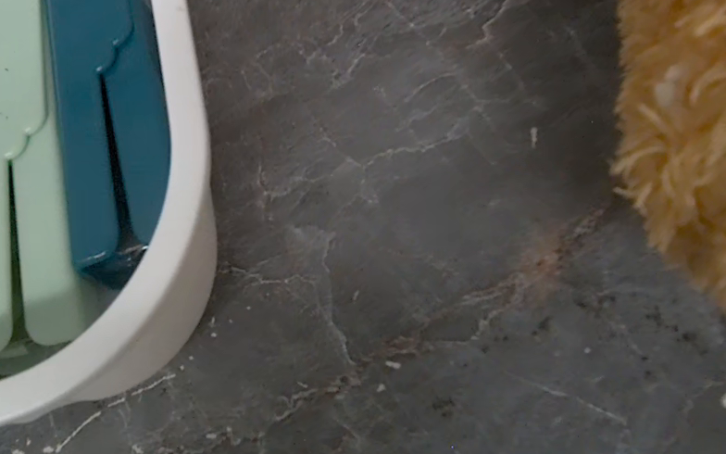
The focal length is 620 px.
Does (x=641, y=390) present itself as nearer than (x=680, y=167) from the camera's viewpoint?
No

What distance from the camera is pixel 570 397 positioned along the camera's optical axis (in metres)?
0.18

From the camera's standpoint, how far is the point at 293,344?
7.36 inches

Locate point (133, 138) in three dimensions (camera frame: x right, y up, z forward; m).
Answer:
(-0.070, 0.025, 0.180)

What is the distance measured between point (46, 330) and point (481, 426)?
0.12 metres

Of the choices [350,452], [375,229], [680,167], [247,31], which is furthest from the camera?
[247,31]

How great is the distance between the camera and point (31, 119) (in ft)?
0.60

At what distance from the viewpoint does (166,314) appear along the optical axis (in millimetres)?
128

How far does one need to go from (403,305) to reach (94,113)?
10.8cm

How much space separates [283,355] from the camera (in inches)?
7.31

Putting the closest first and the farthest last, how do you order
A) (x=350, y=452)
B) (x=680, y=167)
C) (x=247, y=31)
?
(x=680, y=167) < (x=350, y=452) < (x=247, y=31)

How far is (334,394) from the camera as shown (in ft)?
0.60

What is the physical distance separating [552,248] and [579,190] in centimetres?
1.9

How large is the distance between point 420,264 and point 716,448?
0.282ft

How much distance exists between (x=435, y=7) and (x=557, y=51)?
41 mm

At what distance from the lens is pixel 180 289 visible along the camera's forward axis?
13.0 centimetres

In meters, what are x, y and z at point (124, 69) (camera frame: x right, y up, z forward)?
(-0.076, 0.046, 0.188)

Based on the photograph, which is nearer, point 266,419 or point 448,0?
point 266,419

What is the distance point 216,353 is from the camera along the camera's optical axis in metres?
0.19

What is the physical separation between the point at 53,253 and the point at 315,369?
0.08m

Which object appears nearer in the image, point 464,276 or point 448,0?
point 464,276

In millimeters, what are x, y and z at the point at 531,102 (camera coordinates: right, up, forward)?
(50, 35, 212)

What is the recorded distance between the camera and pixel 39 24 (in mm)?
195
